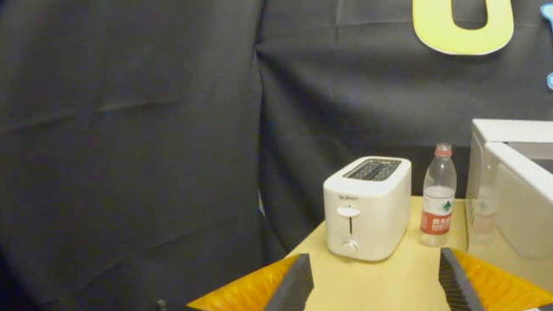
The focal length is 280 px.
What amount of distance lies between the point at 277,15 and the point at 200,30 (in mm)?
291

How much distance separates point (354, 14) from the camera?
700mm

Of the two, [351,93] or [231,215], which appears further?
[231,215]

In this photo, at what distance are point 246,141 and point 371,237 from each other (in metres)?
0.536

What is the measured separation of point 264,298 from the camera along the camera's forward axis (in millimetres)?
109

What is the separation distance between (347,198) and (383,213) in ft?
0.230

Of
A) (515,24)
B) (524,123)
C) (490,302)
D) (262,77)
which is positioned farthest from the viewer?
(262,77)

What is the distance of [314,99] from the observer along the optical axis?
31.49 inches

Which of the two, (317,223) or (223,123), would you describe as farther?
(317,223)

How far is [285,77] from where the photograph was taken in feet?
2.744

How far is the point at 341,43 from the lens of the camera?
728 mm

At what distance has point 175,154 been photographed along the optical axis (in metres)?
0.686

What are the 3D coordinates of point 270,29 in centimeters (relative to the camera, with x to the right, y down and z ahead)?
(-5.0, -47.4, 84.1)

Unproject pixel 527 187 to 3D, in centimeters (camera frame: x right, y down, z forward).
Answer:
(22.9, 4.2, 17.5)

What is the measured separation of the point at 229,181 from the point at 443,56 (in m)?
0.740

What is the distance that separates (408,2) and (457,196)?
0.688 meters

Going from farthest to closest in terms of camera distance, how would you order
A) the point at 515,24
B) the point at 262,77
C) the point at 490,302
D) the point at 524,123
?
the point at 262,77 → the point at 515,24 → the point at 524,123 → the point at 490,302

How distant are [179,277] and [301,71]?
2.562 feet

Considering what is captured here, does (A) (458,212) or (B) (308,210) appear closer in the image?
(A) (458,212)

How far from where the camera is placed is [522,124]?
1.291 feet

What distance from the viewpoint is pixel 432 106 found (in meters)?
0.631

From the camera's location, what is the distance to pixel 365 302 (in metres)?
0.363

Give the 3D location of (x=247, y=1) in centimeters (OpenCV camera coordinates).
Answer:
(-14.5, -57.1, 79.1)
